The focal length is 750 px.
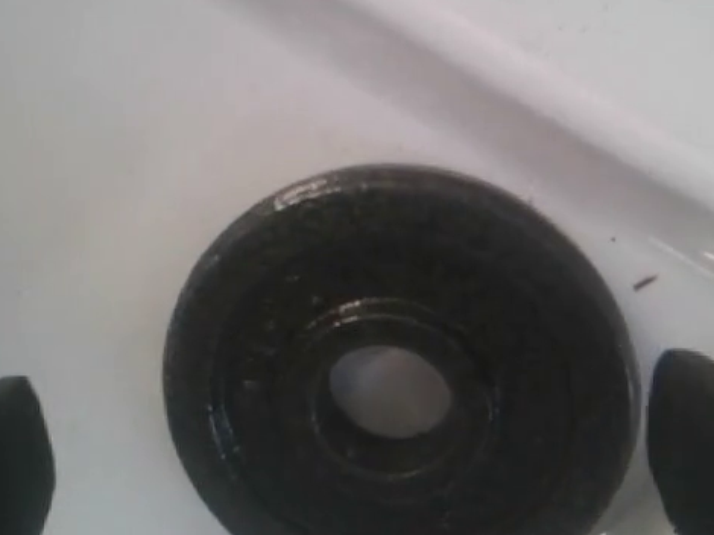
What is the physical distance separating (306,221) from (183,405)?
4.2 centimetres

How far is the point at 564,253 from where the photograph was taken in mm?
127

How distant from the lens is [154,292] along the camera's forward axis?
152 mm

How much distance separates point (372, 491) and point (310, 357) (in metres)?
0.027

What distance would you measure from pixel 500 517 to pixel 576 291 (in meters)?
0.043

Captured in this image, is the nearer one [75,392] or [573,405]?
[573,405]

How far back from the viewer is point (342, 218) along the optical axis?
0.127 m

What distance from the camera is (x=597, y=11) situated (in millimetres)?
127

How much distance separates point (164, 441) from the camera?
15.8cm

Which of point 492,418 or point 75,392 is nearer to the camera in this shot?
point 492,418

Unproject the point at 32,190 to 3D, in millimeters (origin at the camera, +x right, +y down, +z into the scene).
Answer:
(-66, -16, 151)

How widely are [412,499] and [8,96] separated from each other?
0.110 metres

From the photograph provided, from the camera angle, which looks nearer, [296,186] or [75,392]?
[296,186]

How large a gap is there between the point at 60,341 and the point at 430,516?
3.31 inches

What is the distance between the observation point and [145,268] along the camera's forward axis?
15.1 centimetres

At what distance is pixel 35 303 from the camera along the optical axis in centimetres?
15.6

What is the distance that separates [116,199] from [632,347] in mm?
102

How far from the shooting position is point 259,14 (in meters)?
0.136

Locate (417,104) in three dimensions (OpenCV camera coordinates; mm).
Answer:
(11, -29, 135)

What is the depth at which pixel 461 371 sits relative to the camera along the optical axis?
0.132 m

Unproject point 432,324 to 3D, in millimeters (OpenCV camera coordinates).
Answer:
(13, 10, 130)
